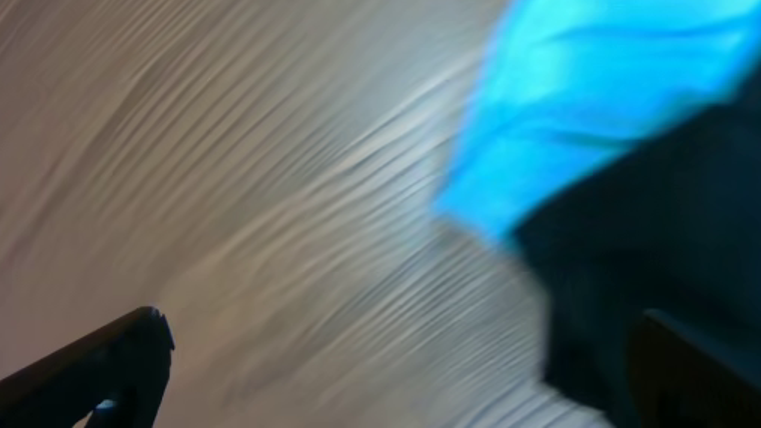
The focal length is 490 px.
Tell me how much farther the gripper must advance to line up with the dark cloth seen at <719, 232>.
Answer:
Roughly 13.0 cm.
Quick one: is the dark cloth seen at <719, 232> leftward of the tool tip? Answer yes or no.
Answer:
No.
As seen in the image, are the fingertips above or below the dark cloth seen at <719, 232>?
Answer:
Below.
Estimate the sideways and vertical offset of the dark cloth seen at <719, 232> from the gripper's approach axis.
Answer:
Right 15.8 cm, down 6.1 cm.
